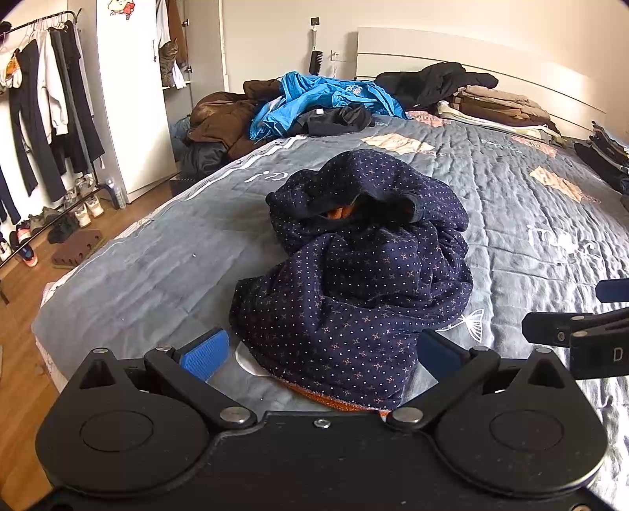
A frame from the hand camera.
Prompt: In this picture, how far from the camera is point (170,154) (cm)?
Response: 172.3 cm or so.

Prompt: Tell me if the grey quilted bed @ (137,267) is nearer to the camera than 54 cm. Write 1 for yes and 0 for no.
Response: 1

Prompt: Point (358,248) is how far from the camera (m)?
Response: Roughly 0.284 m from the viewpoint.

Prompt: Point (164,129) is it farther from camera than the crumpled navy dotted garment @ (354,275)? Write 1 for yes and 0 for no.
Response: 1

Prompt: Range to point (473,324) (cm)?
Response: 27.6 cm.

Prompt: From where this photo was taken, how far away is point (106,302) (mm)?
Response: Roughly 301 mm.

